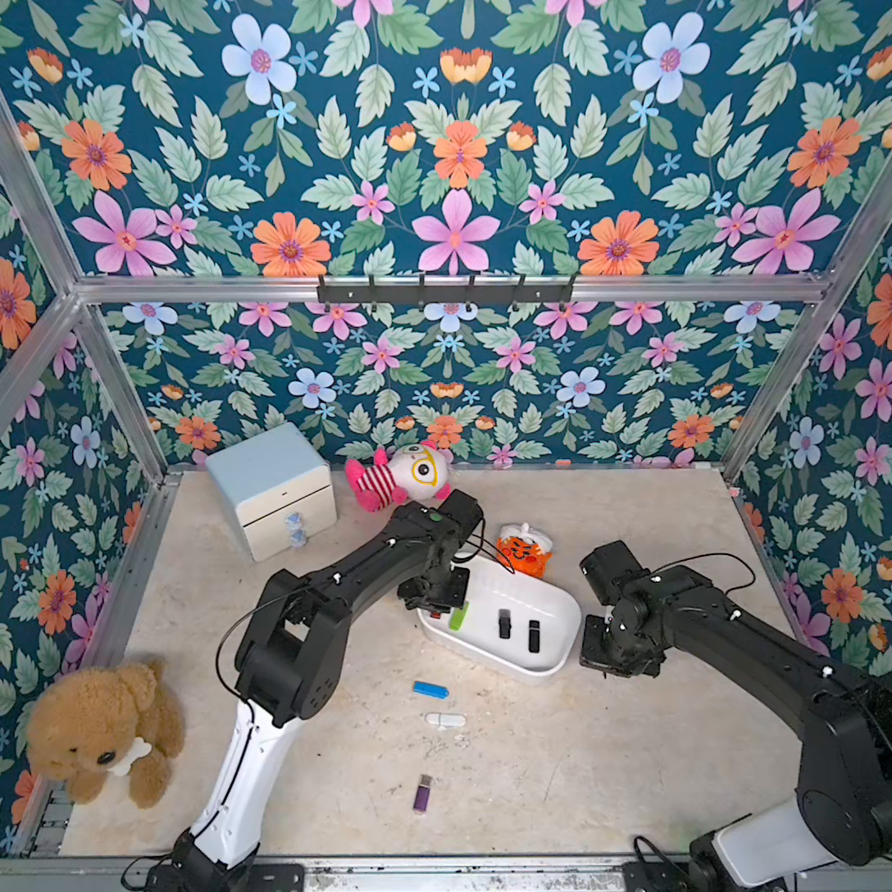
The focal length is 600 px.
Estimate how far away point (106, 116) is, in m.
0.780
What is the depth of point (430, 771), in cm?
85.2
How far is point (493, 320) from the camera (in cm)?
101.8
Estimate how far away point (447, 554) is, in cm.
77.0
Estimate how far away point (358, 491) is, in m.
1.134
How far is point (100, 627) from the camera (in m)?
1.058
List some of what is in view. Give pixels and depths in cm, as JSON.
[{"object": "black hook rail", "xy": [421, 293], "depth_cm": 94.1}, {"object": "purple usb drive", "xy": [420, 800], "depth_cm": 82.8}, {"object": "brown teddy bear", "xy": [85, 726], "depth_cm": 69.9}]
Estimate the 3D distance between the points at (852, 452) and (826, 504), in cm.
9.8
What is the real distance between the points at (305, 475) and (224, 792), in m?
0.530
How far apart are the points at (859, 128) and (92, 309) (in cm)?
114.3
